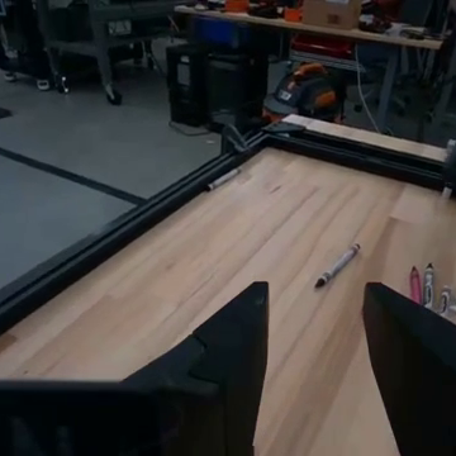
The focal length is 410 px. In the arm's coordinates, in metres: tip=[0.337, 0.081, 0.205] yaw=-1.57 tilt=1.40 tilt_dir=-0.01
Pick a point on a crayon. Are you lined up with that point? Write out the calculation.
Crayon: at (328, 274)
Spot straight below the gripper: below the image
Gap right in the image ~ 0.053 m
Gap up in the image ~ 0.274 m
Image right, in the arm's axes = (cos(yaw), sin(yaw)) = (cos(-1.57), sin(-1.57)) = (0.001, -1.000)
Image up, in the arm's axes = (-sin(yaw), cos(yaw)) = (1.000, 0.001)
Move = gap right * image right + gap up * image up = 0.053 * (0.001, -1.000) + 0.274 * (1.000, 0.001) = (0.274, -0.053) m
New position = tip + move = (0.337, 0.081) + (0.274, -0.053) = (0.611, 0.028) m
Distance to move = sqrt(0.274**2 + (-0.053)**2) = 0.279 m
Lined up (within 0.02 m)? 0.279 >= 0.02, so no
